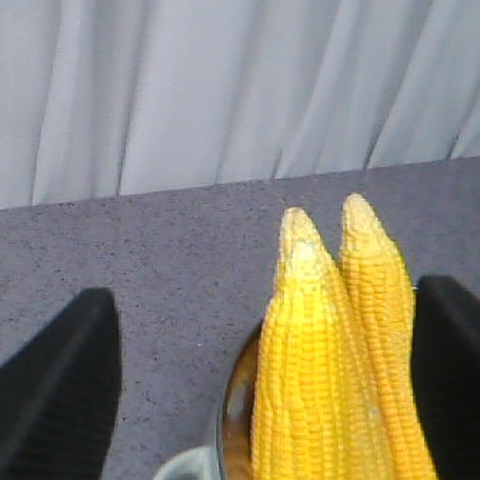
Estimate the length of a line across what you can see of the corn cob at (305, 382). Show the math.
Physical span ≈ 4.5 cm
Endpoints: (256, 384), (346, 382)
Span in pixels = √((346 - 256)² + (384 - 382)²) = 90 px
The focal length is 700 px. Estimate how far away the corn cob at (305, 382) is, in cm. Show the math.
Depth = focal length × physical span / span in pixels = 700 × 4.5 / 90 = 35.0 cm
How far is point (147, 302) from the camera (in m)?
0.59
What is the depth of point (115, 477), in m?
0.45
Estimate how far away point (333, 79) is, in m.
0.72
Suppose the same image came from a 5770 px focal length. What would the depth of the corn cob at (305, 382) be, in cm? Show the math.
Depth = focal length × physical span / span in pixels = 5770 × 4.5 / 90 = 288.5 cm
